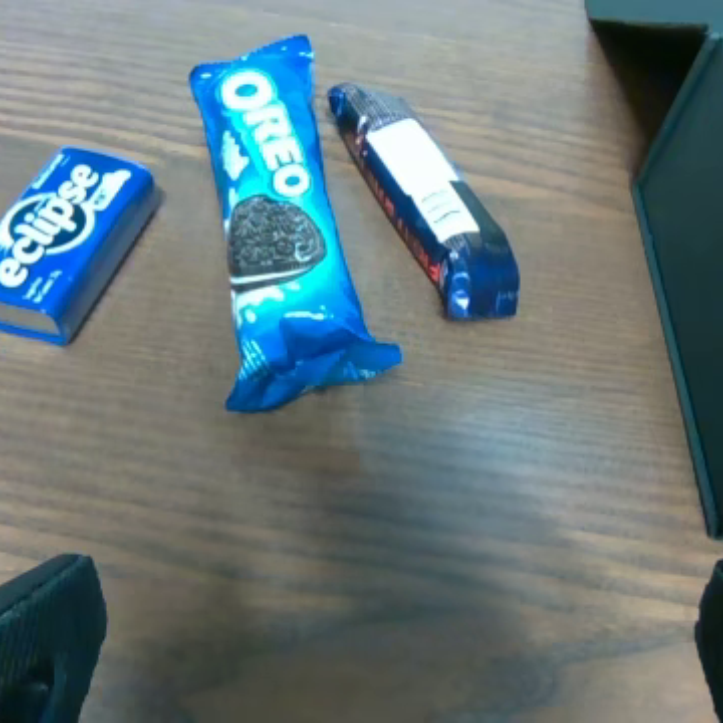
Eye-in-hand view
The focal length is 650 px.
[request] Is the Oreo pack located at [308, 348] within a radius of 8 cm around the gripper fingertips?
[reply] no
